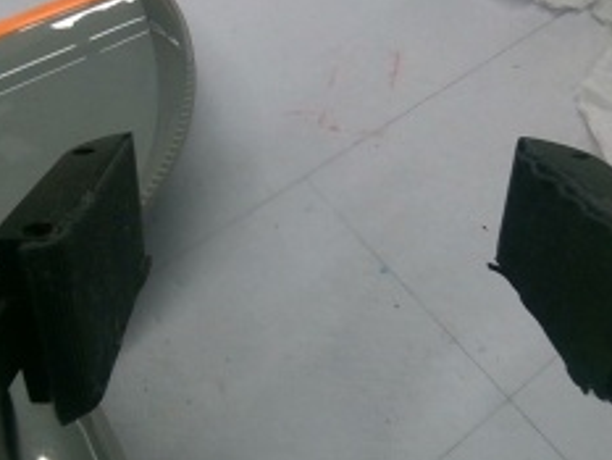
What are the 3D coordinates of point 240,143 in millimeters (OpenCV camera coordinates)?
(-24, -31, 203)

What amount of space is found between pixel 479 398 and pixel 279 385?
0.181ft

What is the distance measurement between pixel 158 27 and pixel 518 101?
139 millimetres

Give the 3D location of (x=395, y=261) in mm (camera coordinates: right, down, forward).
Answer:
(28, 10, 179)

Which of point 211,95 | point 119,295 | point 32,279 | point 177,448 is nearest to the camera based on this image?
point 32,279

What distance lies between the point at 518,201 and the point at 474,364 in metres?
0.07

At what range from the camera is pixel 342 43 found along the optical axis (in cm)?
22.7

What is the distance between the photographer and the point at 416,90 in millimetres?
214

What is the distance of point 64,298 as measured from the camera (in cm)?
7.6

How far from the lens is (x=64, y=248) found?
7.5cm

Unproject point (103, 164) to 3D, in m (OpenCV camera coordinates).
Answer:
(-0.034, -0.011, 0.094)

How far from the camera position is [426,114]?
0.683 feet

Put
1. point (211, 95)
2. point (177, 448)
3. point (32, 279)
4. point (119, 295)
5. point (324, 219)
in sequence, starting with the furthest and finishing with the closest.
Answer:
point (211, 95), point (324, 219), point (177, 448), point (119, 295), point (32, 279)

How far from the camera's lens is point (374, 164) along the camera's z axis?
19.7 centimetres

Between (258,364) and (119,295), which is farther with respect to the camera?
(258,364)

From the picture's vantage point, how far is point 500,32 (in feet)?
0.75

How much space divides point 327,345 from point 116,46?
14.6 cm

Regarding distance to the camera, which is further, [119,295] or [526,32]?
[526,32]

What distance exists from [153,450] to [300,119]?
121mm

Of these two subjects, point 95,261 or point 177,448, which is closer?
point 95,261

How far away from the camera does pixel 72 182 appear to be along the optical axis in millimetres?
88

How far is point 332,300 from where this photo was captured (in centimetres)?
17.3
